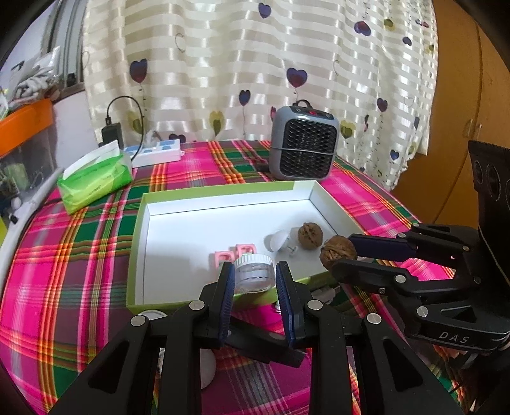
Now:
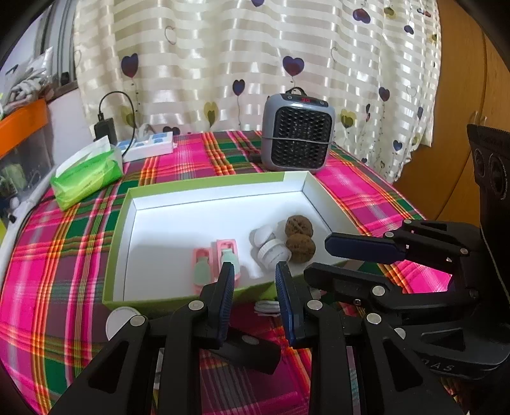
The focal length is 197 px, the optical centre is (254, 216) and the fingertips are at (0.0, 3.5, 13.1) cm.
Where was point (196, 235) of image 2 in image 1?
[212, 240]
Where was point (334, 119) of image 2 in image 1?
[338, 131]
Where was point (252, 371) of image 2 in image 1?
[280, 366]
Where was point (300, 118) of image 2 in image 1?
[308, 130]
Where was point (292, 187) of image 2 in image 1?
[301, 196]
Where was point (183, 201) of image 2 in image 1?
[197, 208]
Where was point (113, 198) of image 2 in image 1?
[123, 202]
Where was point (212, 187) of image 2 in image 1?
[225, 194]
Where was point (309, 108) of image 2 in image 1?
[316, 120]
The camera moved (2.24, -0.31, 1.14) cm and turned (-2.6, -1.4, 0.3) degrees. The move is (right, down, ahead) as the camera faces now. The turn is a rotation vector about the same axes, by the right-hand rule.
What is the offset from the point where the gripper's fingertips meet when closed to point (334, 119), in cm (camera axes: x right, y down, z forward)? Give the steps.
Same point in image 1: (338, 131)
Lens distortion: too large to triangulate
Estimated depth: about 27.0 cm
Right of the camera: about 12.7 cm
Down from the camera: about -15.6 cm
Offset = (right, down, depth) - fingertips = (12.7, -15.6, 27.0) - (0.0, 3.5, 13.1) = (12.7, -19.1, 13.9) cm
Between the fingers? no
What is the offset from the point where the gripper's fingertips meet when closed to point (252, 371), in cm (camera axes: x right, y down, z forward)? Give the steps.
Same point in image 1: (280, 366)
Lens distortion: too large to triangulate
Estimated depth: about 11.3 cm
Right of the camera: about -0.2 cm
Down from the camera: about 11.5 cm
Offset = (right, down, depth) - fingertips = (-0.2, 11.5, 11.3) - (0.0, 3.5, 13.1) = (-0.2, 8.0, -1.8) cm
Between the fingers? no
